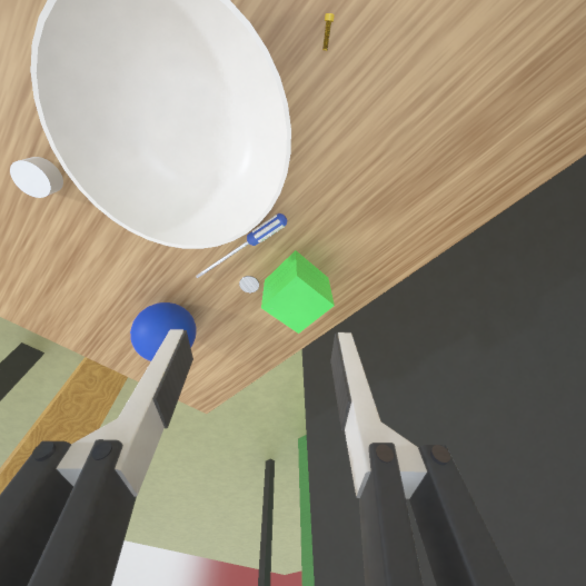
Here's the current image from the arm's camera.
### Guess how far the cube located at <297, 293> is from the lens. Give it in cm.
26.3 centimetres from the camera.

### Straight-line distance, the ball located at <158, 327> to the coin located at <249, 284>? Give it in cm.
About 10.3 centimetres, straight-line.

### Tell me the distance from the viewpoint to the screwdriver located at <256, 237>. Give it in cm.
About 26.9 centimetres.

